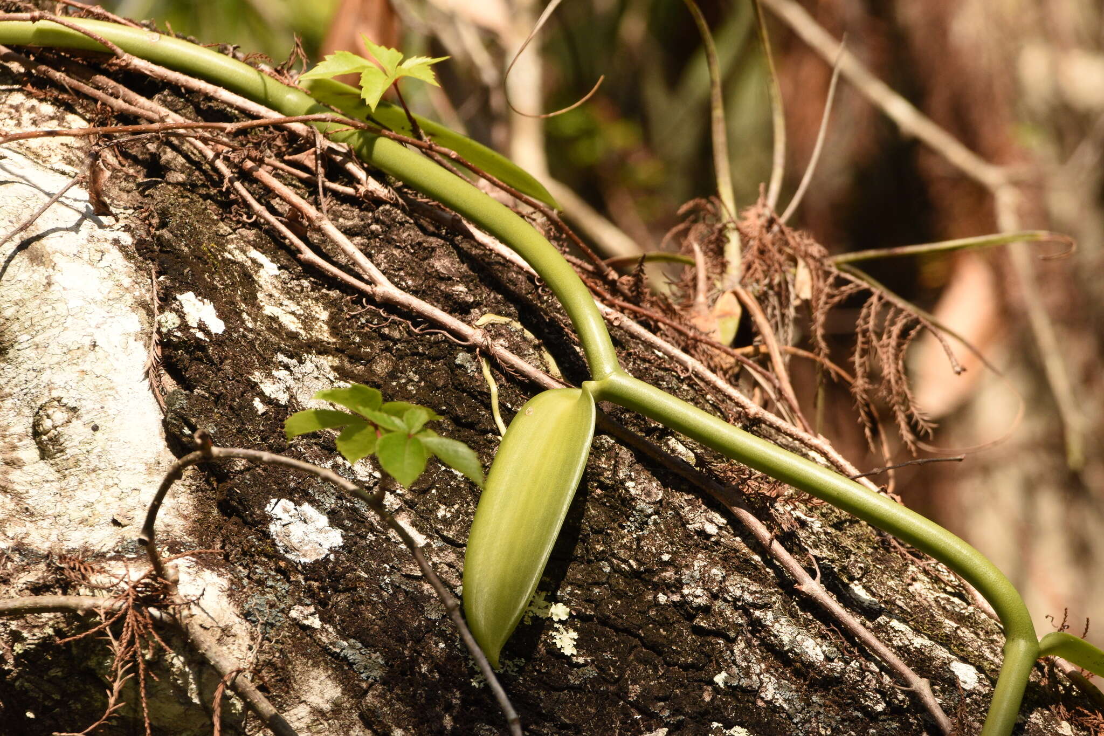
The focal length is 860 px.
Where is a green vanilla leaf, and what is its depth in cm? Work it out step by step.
Pixel: (523, 510)
Opposite edges: (479, 645), (567, 389)
Span in the image = sqrt((567 - 479)^2 + (645 - 389)^2) = 271 px
Actual span: about 12.3 cm
Distance from the camera = focal length * actual span / span in the image = 860 * 12.3 / 271 = 39.0 cm
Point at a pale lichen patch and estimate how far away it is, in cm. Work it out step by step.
Pixel: (302, 531)
Opposite edges: (268, 508), (329, 550)
Span in the image = sqrt((329 - 268)^2 + (550 - 508)^2) = 74 px
Actual span: about 3.4 cm
Distance from the camera = focal length * actual span / span in the image = 860 * 3.4 / 74 = 39.5 cm
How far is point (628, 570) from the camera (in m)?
0.416
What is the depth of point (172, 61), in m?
0.499
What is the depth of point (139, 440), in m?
0.407
